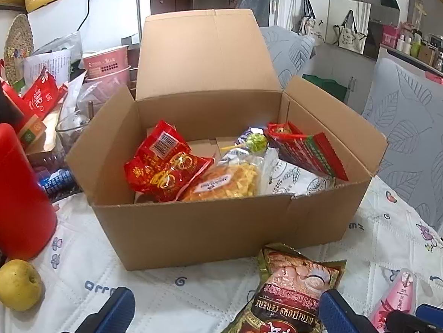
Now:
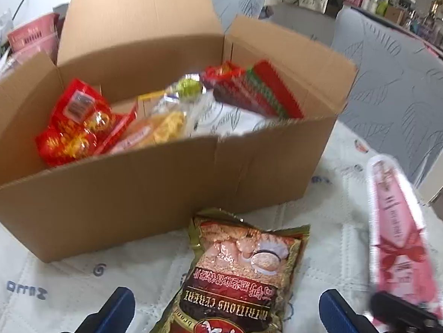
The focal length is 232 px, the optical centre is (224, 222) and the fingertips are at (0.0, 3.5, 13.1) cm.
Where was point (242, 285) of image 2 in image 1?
[298, 297]
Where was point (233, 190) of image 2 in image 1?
[293, 231]
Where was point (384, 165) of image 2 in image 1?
[409, 214]
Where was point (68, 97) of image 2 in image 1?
[156, 136]
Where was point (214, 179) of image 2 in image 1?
[284, 223]
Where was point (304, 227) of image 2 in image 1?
[342, 262]
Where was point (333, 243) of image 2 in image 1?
[362, 277]
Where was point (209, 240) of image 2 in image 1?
[276, 265]
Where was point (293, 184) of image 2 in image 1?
[335, 228]
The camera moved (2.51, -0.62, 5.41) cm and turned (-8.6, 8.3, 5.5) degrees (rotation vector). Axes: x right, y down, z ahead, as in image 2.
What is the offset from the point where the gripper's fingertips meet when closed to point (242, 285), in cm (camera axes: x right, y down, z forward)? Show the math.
In image 1: (298, 297)
Lens distortion: too large to triangulate
Depth by eye ≈ 11.5 cm
Right of the camera = (x - centre x) × depth / focal length = (242 - 224) × 11.5 / 232 = 0.9 cm
Down from the camera = (y - centre y) × depth / focal length = (285 - 222) × 11.5 / 232 = 3.1 cm
From the fingertips = (right, down, depth) - fingertips = (0.9, 3.1, 11.5) - (0.0, 3.5, 13.1) = (0.9, -0.4, -1.6) cm
Between the fingers? yes
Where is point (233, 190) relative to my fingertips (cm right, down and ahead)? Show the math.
In image 1: (293, 231)
Lens distortion: too large to triangulate
Depth by eye ≈ 14.6 cm
Right of the camera = (x - centre x) × depth / focal length = (233 - 224) × 14.6 / 232 = 0.6 cm
Down from the camera = (y - centre y) × depth / focal length = (190 - 222) × 14.6 / 232 = -2.0 cm
From the fingertips = (right, down, depth) - fingertips = (0.6, -2.0, 14.6) - (0.0, 3.5, 13.1) = (0.6, -5.5, 1.5) cm
Between the fingers? no
